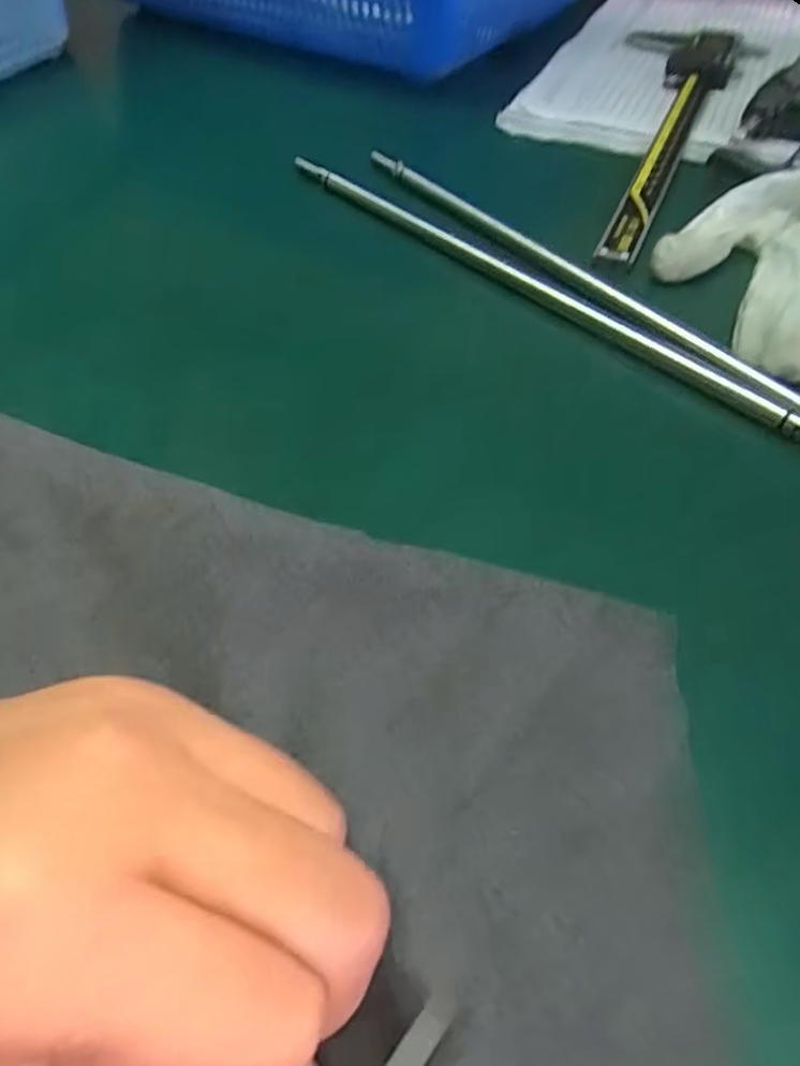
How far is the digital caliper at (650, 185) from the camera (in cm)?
37.8
